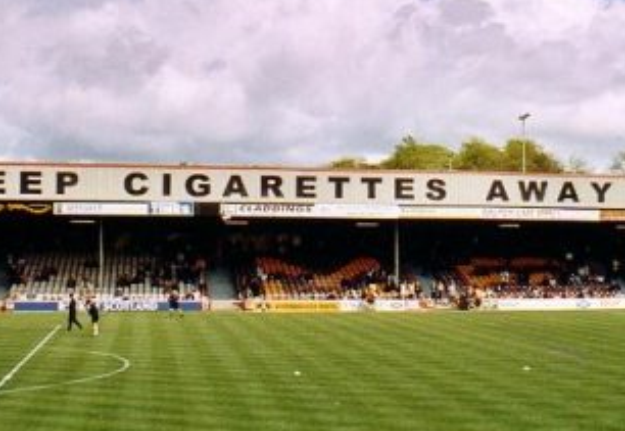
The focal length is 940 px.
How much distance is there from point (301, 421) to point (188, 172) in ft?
138

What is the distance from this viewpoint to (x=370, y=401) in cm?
2109

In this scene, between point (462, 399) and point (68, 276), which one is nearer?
point (462, 399)

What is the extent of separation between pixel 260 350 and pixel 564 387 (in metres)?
12.5

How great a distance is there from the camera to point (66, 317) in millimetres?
50503

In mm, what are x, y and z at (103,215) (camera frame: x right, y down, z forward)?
(-12627, 58, 59012)

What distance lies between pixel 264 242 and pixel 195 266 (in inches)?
238

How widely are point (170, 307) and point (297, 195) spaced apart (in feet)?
35.7

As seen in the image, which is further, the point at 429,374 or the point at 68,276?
the point at 68,276

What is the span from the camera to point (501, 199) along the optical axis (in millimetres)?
62459

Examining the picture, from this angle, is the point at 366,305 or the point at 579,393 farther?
the point at 366,305

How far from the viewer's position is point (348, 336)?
38288 mm

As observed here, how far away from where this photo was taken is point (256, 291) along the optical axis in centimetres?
5932

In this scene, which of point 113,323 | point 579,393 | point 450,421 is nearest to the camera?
point 450,421

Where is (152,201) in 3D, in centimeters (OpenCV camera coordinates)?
(-964, -82, 5864)

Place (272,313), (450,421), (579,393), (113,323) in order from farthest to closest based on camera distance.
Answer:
(272,313)
(113,323)
(579,393)
(450,421)

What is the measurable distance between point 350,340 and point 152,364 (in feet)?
32.8

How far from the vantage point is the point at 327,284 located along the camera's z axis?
200 ft

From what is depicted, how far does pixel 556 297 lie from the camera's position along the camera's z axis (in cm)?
6004

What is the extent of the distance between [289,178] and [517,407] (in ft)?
136

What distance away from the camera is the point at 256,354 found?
1230 inches

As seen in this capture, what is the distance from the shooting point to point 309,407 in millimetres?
20395

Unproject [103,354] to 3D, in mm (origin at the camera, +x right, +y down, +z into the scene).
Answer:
(-6856, 4597, 31712)
